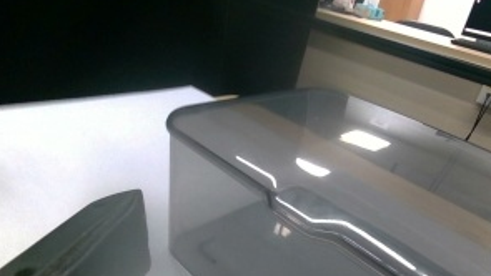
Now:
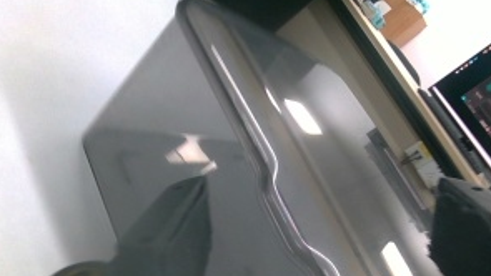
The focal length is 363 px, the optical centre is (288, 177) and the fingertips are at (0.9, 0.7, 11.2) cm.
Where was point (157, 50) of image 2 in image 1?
[174, 160]
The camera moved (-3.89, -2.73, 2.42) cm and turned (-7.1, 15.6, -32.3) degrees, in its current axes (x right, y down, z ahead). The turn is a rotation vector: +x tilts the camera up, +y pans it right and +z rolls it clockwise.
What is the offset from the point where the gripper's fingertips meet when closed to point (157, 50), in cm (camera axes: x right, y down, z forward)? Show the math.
In image 1: (174, 160)
Lens distortion: small
Corrected for the turn = (174, 160) rotated by (7.1, -15.6, 32.3) degrees = (99, 14)
Disparity in x = 99 - 157 = -58 px
Pixels from centre = 99 - 288 = -189 px
Depth = (focal length * move right - pixels from centre * move ahead) / disparity = (363 * (-3.89) - (-189) * 2.42) / (-58) = (-1412.07 - (-457.38)) / (-58) = -954.69 / (-58) = 16.5 cm
Right of the camera = (x - centre x) * depth / focal length = (157 - 288) * 16.5 / 363 = -6.0 cm
Down from the camera = (y - centre y) * depth / focal length = (50 - 177) * 16.5 / 363 = -5.8 cm
From the fingertips = (right, down, depth) - fingertips = (-6.0, -5.8, 16.5) - (0.9, 0.7, 11.2) = (-6.9, -6.5, 5.3) cm
Would the fingertips close on that exact spot? no
